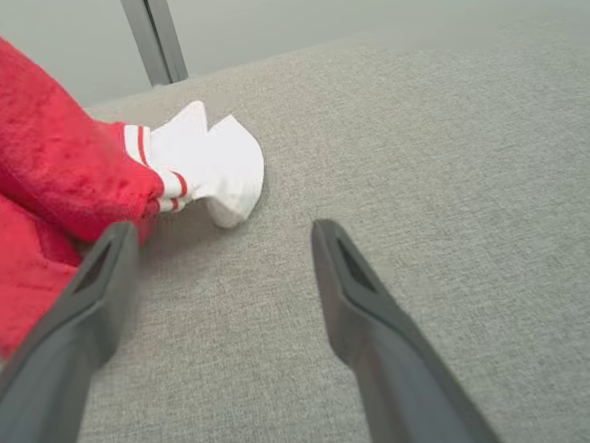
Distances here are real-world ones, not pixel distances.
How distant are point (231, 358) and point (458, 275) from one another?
4.31 inches

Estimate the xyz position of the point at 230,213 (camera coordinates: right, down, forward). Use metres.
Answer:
(-0.035, -0.004, 0.243)

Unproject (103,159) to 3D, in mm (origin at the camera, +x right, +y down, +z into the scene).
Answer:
(-90, -29, 197)

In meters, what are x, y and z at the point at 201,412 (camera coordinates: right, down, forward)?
(-0.038, 0.079, 0.182)

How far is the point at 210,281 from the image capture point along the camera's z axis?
22.5 centimetres

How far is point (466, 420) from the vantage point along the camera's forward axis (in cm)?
6.9

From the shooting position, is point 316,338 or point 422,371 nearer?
point 422,371

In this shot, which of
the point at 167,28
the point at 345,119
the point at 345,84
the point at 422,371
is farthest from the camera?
the point at 167,28

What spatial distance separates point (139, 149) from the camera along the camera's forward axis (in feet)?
0.85

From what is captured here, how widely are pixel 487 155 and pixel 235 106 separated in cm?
18.9

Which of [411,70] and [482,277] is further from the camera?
[411,70]

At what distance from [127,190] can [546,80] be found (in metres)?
0.30

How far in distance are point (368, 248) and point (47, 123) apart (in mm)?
167

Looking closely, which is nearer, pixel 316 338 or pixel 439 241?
pixel 316 338

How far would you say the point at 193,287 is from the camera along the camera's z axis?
0.734ft

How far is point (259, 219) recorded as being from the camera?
255mm

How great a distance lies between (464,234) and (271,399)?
0.405 ft

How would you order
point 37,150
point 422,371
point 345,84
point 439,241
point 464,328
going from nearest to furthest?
1. point 422,371
2. point 37,150
3. point 464,328
4. point 439,241
5. point 345,84

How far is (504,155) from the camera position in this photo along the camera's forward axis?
27.6cm

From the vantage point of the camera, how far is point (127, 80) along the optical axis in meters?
0.76

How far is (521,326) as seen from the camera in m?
0.20

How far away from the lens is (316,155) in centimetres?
29.4

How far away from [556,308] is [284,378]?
0.12m
